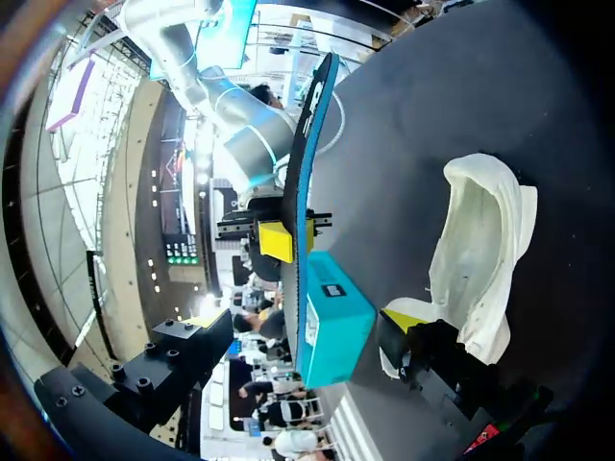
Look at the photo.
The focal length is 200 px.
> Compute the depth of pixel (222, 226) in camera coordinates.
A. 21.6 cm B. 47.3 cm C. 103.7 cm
A.
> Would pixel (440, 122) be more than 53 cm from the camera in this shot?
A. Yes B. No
B.
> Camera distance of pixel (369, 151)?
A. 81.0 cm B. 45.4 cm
B.
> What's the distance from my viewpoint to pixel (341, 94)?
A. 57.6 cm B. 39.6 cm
A.
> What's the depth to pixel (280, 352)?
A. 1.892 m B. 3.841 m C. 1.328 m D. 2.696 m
B.
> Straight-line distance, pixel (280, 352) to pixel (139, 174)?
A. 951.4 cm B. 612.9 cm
B.
